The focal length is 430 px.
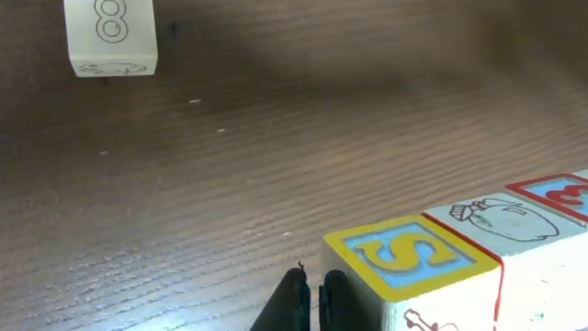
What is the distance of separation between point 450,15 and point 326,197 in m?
0.141

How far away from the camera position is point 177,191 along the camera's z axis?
193 mm

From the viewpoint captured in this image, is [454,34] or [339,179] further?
[454,34]

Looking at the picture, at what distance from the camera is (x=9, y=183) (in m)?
0.170

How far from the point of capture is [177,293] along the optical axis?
191mm

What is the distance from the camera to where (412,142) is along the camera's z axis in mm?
240

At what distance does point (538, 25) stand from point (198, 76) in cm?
23.9

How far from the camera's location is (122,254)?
0.184m

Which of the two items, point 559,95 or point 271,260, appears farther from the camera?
point 559,95

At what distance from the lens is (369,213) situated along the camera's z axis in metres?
0.228

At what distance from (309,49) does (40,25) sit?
120 mm

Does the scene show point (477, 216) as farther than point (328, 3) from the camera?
No

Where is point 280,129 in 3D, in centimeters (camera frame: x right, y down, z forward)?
(-0.7, -1.8, 21.1)

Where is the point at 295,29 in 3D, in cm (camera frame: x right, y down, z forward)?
(0.1, -7.0, 21.7)

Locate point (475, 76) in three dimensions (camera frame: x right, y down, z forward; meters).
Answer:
(0.115, -0.056, 0.260)

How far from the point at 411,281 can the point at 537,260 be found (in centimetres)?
3.2

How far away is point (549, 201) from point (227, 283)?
0.138 meters

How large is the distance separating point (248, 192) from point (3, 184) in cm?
9.7

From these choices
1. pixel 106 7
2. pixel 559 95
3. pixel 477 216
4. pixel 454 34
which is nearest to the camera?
pixel 477 216

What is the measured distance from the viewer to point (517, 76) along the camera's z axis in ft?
0.898

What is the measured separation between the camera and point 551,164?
28.2 centimetres

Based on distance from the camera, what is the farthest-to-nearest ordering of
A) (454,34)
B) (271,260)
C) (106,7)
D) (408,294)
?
1. (454,34)
2. (271,260)
3. (106,7)
4. (408,294)

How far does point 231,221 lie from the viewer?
0.201 metres
